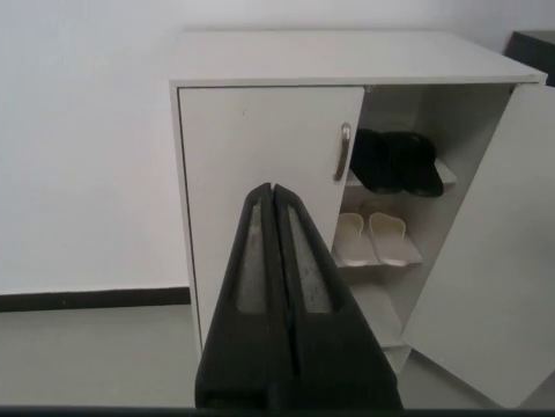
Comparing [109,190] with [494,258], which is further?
[109,190]

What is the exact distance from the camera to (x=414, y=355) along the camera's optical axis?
1.04m

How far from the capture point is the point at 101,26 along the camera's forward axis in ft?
2.08

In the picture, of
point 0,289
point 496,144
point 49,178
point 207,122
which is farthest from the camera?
point 0,289

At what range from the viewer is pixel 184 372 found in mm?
924

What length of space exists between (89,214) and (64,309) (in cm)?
34.3

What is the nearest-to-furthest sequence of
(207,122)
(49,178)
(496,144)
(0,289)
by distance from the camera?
(207,122) → (496,144) → (49,178) → (0,289)

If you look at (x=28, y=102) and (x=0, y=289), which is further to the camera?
(x=0, y=289)

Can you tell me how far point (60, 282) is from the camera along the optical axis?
0.95 m

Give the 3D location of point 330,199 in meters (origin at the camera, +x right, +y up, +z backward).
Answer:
(0.077, 0.013, -0.581)

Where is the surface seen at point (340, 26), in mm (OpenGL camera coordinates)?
(111, 328, -703)

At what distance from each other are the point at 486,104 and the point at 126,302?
934 mm

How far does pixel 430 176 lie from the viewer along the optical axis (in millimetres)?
679

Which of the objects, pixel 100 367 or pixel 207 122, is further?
pixel 100 367

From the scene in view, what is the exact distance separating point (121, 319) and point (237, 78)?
0.81 m

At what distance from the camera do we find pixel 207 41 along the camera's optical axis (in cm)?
58.6

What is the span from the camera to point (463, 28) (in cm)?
74.8

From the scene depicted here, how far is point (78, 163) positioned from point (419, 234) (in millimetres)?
736

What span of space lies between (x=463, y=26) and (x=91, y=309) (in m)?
1.09

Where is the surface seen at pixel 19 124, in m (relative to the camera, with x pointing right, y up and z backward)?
(-0.506, 0.165, -0.701)

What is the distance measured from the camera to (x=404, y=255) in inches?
32.14

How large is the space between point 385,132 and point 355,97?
0.39 m

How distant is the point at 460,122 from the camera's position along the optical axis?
686mm
